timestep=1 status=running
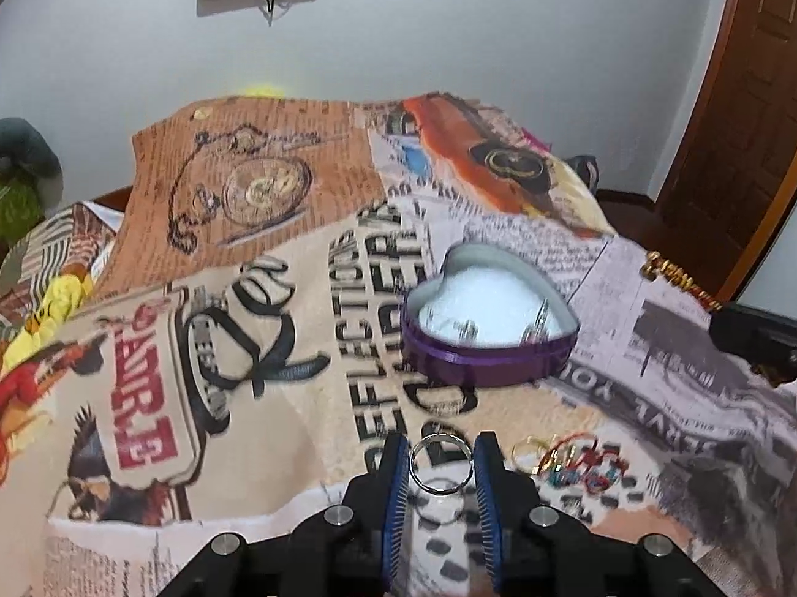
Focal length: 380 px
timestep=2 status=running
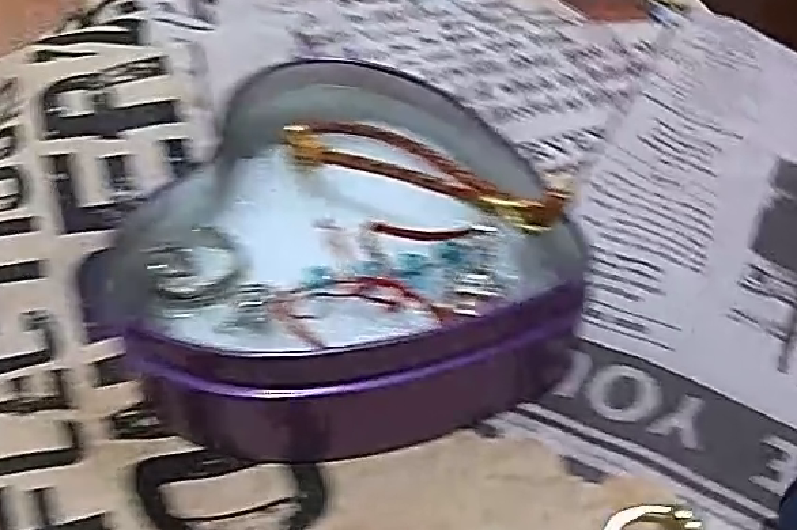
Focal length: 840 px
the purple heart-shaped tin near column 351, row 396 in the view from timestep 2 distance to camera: 6.3 inches
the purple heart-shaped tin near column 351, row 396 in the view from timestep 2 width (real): 3.5 inches
